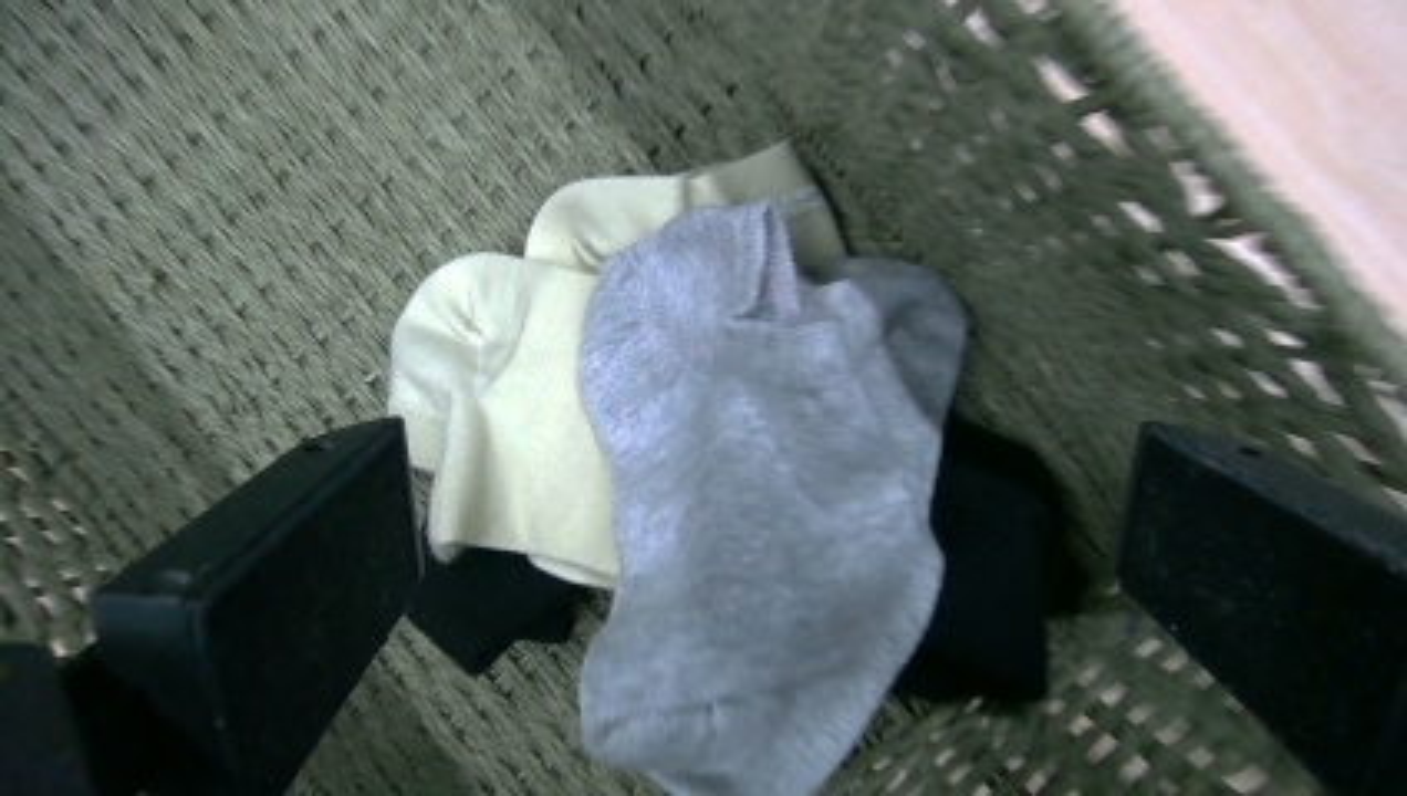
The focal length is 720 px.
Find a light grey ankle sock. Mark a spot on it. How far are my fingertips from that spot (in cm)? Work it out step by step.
Where the fingertips would meet: pixel (759, 439), depth ≈ 11.2 cm
Light grey ankle sock: pixel (768, 439), depth ≈ 16.9 cm
Forward = object depth - fingertip depth = 16.9 - 11.2 = 5.7 cm
Right of the fingertips ≈ 0.7 cm
Down from the fingertips ≈ 0.3 cm
Straight-line distance = √(forward² + right² + down²) = √(5.7² + 0.7² + 0.3²) = 5.8 cm
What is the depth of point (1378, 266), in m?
0.223
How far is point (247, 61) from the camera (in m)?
0.234
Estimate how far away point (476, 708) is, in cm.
22.4
